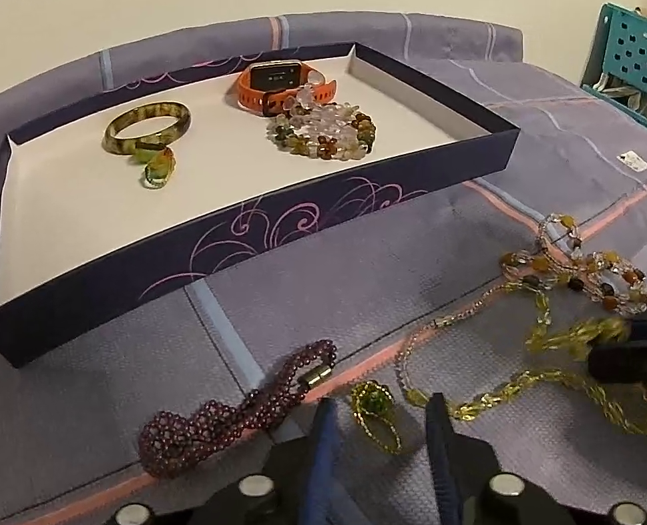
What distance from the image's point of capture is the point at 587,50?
2.245 feet

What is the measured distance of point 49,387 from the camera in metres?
0.128

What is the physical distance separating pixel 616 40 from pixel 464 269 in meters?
0.874

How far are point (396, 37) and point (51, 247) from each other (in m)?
0.428

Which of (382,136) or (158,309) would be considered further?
(382,136)

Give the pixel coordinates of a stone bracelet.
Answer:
(324,138)

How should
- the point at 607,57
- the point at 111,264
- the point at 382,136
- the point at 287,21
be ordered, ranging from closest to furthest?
the point at 111,264 < the point at 382,136 < the point at 287,21 < the point at 607,57

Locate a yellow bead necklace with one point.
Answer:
(515, 387)

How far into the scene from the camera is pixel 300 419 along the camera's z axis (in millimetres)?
127

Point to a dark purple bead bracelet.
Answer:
[230,421]

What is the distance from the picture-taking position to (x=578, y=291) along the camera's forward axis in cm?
17.4

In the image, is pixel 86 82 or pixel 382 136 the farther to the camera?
pixel 86 82

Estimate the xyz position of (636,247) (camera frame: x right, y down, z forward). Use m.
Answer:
(0.195, -0.015, 0.202)

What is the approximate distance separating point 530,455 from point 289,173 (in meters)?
0.182

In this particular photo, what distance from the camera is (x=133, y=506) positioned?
0.066 meters

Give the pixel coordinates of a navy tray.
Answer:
[257,241]

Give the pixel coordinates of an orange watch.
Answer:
(280, 81)

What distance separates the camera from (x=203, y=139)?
25.0cm

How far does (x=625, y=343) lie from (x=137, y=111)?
326mm

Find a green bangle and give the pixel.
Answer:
[147,131]

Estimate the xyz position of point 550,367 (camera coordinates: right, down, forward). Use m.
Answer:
(0.091, 0.041, 0.142)

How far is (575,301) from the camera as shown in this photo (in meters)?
0.169

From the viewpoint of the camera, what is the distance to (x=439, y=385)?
0.451 ft
